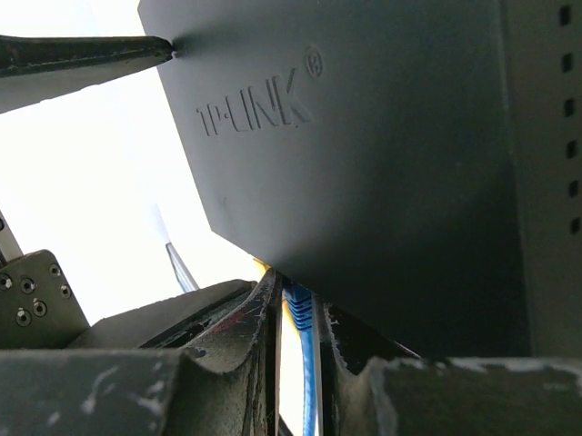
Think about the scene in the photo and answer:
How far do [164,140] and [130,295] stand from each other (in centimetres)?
41.4

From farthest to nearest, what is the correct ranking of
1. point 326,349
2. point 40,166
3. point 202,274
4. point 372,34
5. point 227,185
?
point 40,166
point 202,274
point 227,185
point 326,349
point 372,34

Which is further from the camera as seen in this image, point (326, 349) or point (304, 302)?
point (304, 302)

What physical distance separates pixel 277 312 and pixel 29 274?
114 millimetres

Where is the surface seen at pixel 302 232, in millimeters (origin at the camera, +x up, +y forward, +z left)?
(-4, 96, -3)

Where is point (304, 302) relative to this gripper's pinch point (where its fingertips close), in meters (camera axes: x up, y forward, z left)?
(-0.005, -0.027, -0.001)

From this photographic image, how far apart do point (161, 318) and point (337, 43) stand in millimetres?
121

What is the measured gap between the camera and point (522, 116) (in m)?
0.040

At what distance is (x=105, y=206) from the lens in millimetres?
607

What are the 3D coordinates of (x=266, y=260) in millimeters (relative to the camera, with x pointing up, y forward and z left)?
(-14, 128, 8)

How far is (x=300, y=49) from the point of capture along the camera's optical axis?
69 millimetres

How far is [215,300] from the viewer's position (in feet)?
0.479

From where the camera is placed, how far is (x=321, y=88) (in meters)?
0.067

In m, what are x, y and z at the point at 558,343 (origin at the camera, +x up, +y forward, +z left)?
(-0.016, 0.049, -0.035)

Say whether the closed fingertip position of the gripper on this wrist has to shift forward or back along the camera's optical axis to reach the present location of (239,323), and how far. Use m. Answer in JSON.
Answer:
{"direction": "back", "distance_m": 0.058}

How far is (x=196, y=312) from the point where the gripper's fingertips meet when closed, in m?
0.039

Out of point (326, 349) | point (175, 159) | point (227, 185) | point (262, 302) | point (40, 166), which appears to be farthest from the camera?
point (40, 166)

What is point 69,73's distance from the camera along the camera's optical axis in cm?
12.1

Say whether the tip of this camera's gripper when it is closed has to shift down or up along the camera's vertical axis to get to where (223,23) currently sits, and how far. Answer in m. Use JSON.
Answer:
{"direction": "up", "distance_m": 0.067}

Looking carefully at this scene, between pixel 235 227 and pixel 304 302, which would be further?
pixel 235 227

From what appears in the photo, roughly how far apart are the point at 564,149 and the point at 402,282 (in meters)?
0.033

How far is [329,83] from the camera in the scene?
0.065 meters

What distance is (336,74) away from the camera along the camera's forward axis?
2.45 inches

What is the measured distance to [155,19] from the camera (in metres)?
0.140

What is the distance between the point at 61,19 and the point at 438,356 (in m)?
0.596

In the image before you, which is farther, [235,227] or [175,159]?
[175,159]

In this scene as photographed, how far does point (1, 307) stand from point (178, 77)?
0.102 meters
